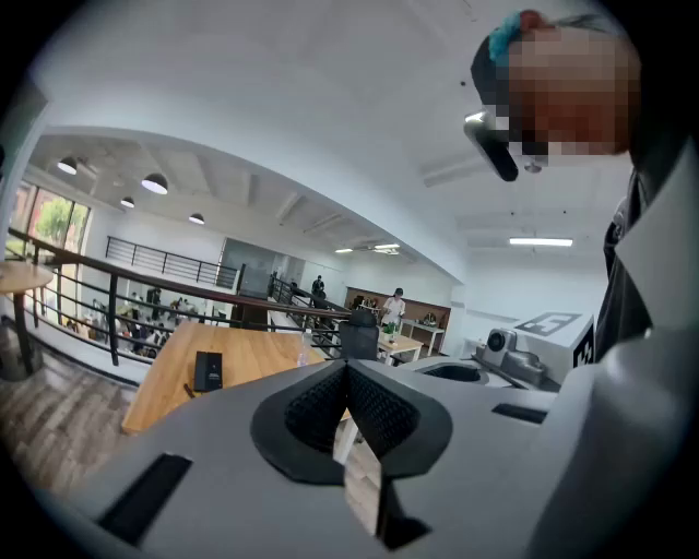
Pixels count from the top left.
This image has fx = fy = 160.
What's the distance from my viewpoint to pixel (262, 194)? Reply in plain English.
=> The camera sees pixel (262, 194) at a depth of 457 cm.
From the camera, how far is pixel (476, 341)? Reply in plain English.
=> Seen from the camera, pixel (476, 341) lies at a depth of 311 cm.
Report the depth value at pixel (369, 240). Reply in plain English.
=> The range from the camera to pixel (369, 240) is 563 cm.
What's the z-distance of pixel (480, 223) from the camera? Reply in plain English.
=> Seen from the camera, pixel (480, 223) lies at a depth of 297 cm.
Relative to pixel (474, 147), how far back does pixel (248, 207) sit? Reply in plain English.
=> From the camera, pixel (248, 207) is more distant than pixel (474, 147) by 389 cm.
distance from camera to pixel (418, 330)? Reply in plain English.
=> The z-distance from the camera to pixel (418, 330) is 476 cm.
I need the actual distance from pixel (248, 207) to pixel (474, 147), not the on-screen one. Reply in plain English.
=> The actual distance between pixel (248, 207) and pixel (474, 147) is close to 684 cm.
